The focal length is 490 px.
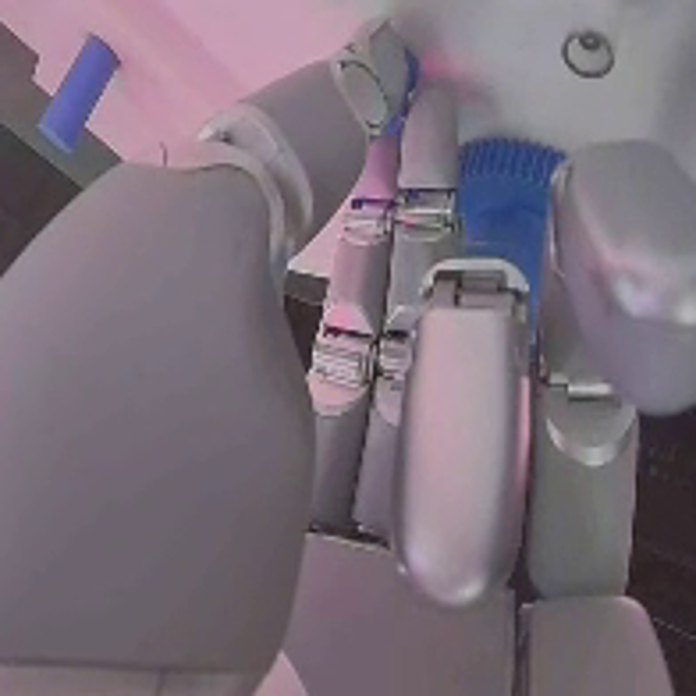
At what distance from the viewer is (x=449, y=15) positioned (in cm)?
9.5

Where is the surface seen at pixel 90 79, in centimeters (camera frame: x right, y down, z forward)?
(-9.5, -7.9, 15.0)

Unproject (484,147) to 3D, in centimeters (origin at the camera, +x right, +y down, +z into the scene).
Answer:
(3.7, -4.1, 12.2)

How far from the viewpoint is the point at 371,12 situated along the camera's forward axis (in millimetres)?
104

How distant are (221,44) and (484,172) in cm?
8.9

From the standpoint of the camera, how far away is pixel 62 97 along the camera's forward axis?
0.484 feet

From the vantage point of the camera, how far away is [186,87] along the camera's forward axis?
15.3 centimetres

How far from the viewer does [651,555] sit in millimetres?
560

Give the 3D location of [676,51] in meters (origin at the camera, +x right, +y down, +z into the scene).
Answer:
(0.064, -0.041, 0.074)

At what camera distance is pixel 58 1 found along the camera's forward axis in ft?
0.53

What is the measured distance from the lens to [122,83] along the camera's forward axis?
6.87 inches

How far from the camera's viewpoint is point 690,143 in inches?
3.55

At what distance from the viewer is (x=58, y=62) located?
0.20 meters
